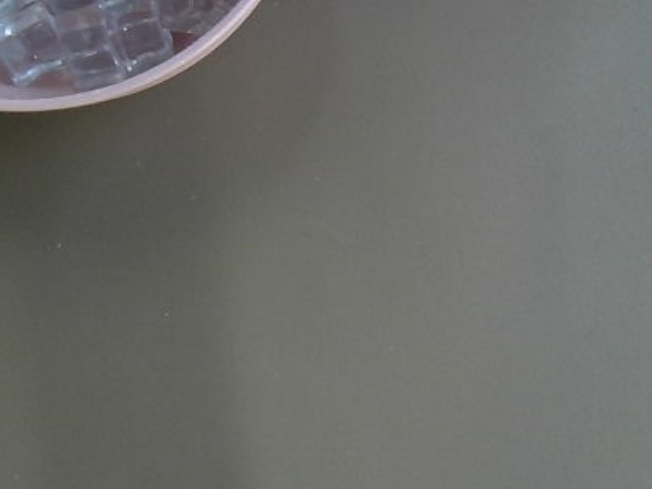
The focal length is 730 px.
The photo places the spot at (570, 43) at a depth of 33.0 cm.
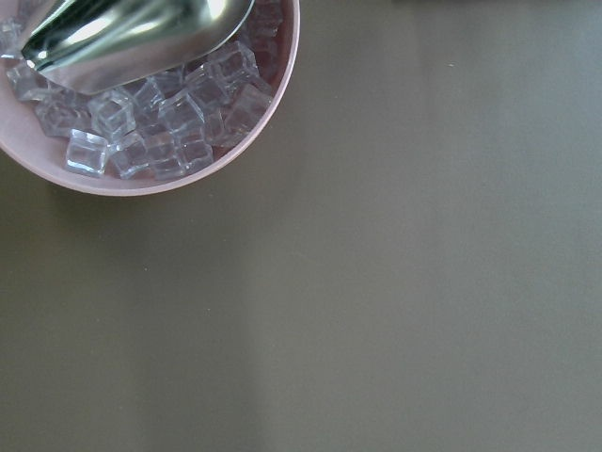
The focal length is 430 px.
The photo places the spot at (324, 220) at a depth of 33.8 cm.
